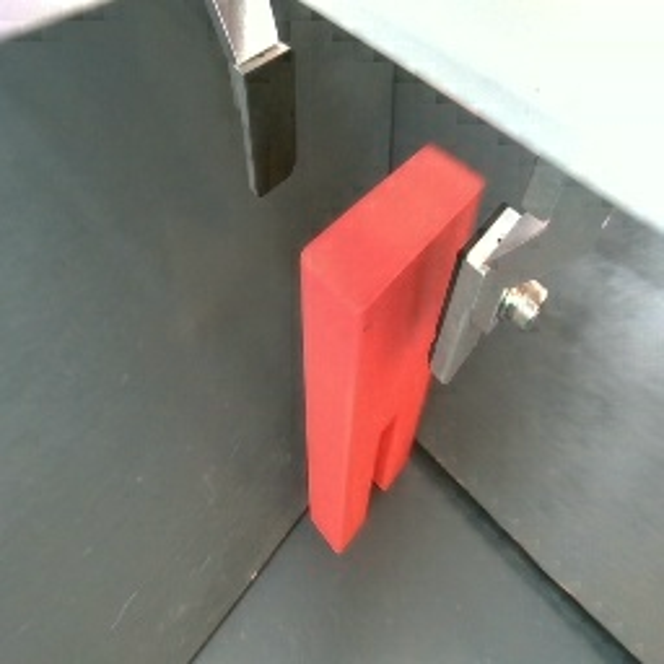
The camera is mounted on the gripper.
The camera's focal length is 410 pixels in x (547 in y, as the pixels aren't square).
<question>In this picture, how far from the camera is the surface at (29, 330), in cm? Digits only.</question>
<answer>15.8</answer>
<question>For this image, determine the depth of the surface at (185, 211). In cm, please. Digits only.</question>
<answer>19.1</answer>
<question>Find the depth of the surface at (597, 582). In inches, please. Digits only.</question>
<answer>7.8</answer>
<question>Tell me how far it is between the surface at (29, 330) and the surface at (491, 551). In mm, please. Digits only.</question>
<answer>238</answer>
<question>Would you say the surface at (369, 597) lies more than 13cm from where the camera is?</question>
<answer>yes</answer>
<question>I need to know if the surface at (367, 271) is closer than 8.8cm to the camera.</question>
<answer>no</answer>
